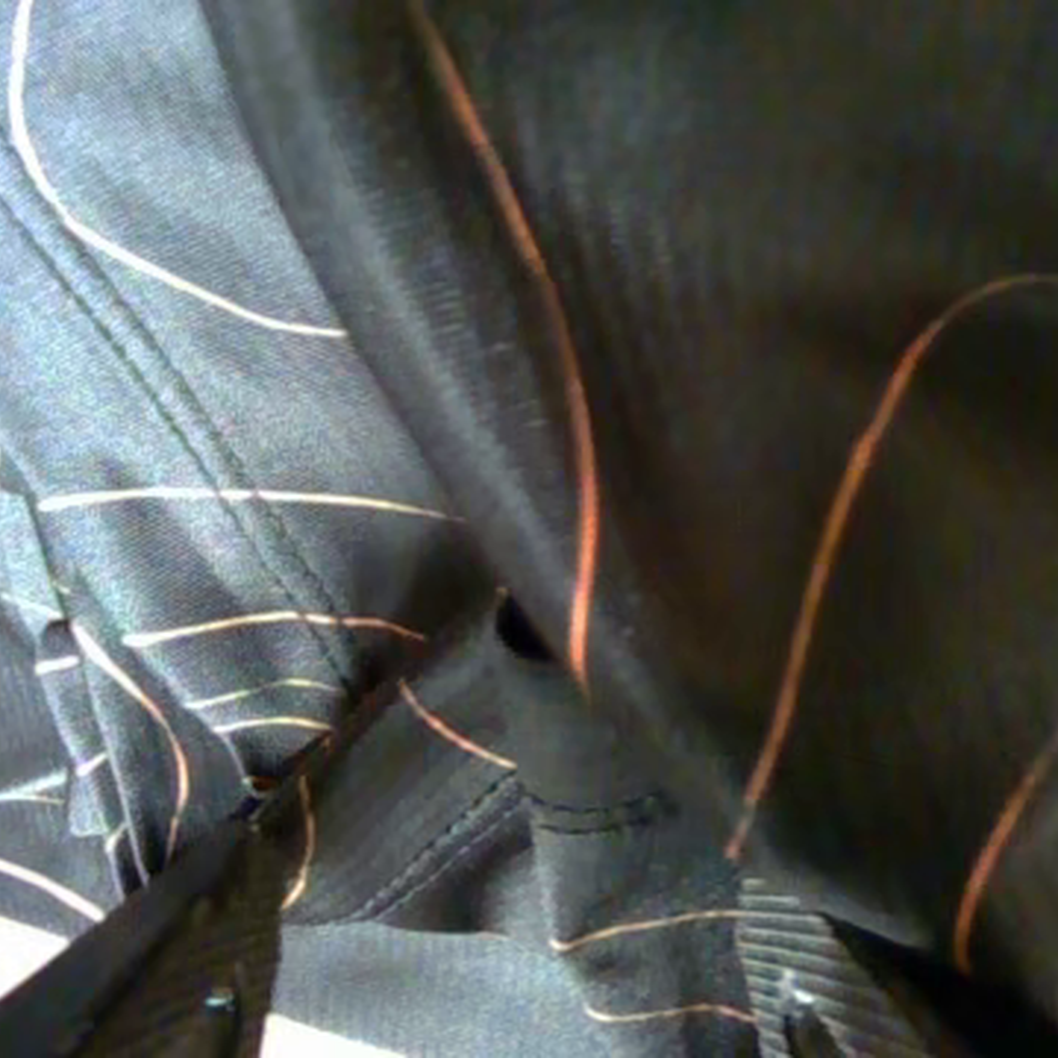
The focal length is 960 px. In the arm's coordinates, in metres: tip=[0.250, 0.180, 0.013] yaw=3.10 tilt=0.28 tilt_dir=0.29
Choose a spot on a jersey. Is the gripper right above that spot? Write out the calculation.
Jersey: at (900, 354)
Spot straight below the gripper: (532, 800)
Gap right in the picture ≈ 0.027 m
Gap up in the picture ≈ 0.054 m
Picture right, in the arm's axes = (cos(yaw), sin(yaw)) = (cos(3.10), sin(3.10)) = (-0.999, 0.042)
Picture up, in the arm's axes = (-sin(yaw), cos(yaw)) = (-0.042, -0.999)
Move = gap right * picture right + gap up * picture up = 0.027 * (-0.999, 0.042) + 0.054 * (-0.042, -0.999) = (-0.029, -0.053) m
Target = tip + move = (0.250, 0.180) + (-0.029, -0.053) = (0.221, 0.127) m
Length of the move = sqrt((-0.029)^2 + (-0.053)^2) = 0.060 m
Lined up (within 0.02 m)? 0.060 >= 0.02, so no
